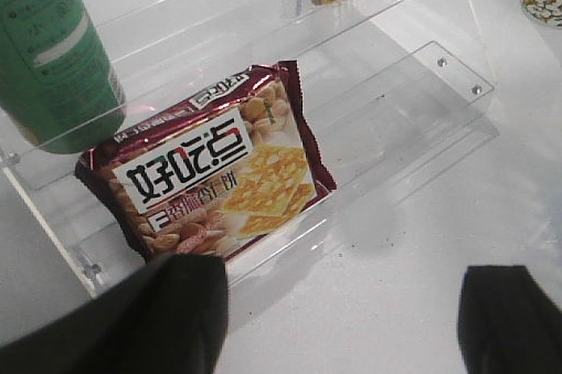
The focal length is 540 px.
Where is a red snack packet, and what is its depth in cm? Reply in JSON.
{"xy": [212, 173], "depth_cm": 34.0}
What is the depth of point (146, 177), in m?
0.315
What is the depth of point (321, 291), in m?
0.394
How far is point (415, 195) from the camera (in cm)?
44.4
